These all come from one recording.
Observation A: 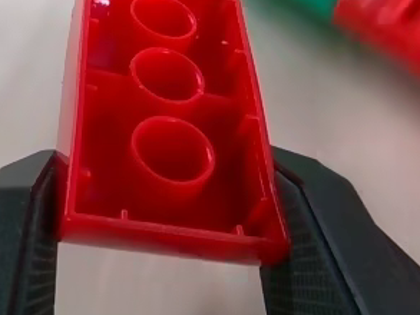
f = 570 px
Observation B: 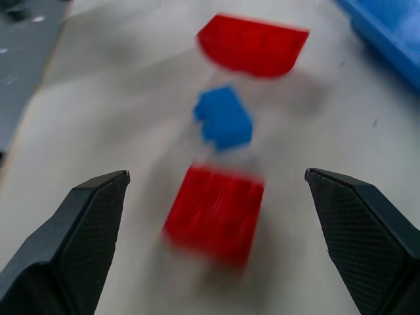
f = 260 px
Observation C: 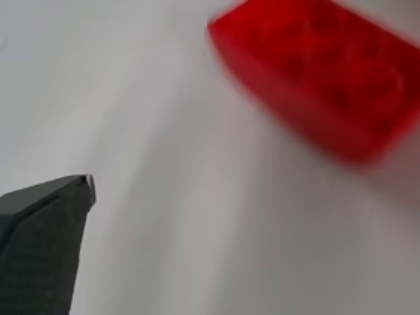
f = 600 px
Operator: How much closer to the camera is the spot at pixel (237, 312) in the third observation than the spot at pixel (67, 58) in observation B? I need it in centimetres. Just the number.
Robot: 5.9
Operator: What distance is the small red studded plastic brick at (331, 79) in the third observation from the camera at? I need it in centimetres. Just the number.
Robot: 14.6
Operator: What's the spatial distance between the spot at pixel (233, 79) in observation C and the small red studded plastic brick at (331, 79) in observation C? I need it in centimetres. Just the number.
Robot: 3.9
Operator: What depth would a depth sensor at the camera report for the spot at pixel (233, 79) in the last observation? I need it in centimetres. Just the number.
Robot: 17.8
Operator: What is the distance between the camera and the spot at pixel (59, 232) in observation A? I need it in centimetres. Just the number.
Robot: 7.5
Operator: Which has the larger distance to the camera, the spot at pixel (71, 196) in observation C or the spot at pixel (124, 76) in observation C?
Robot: spot at pixel (124, 76) in observation C
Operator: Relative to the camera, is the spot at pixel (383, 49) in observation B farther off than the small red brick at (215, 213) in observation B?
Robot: Yep
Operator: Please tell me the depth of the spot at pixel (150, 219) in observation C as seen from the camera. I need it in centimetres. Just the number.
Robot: 15.4
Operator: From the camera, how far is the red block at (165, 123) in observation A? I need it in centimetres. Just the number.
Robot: 8.5
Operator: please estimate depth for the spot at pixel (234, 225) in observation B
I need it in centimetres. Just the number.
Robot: 9.2
